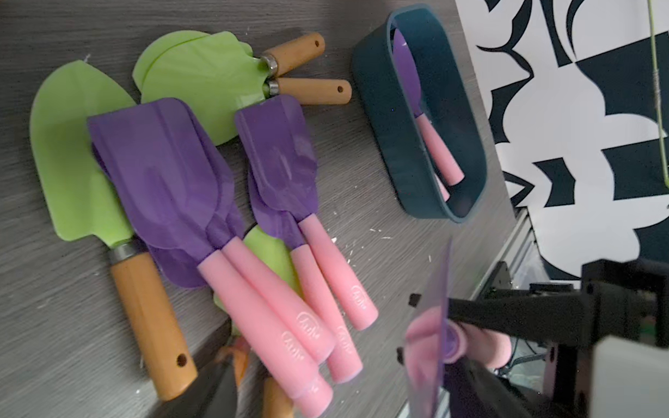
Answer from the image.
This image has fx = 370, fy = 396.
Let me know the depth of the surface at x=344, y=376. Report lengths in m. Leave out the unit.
0.280
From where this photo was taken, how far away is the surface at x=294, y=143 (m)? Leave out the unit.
0.308
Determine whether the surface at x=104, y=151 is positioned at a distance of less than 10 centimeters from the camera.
No
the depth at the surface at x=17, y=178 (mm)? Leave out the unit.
194
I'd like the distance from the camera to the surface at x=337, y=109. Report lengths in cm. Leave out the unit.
38.9
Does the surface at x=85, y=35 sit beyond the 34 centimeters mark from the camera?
No
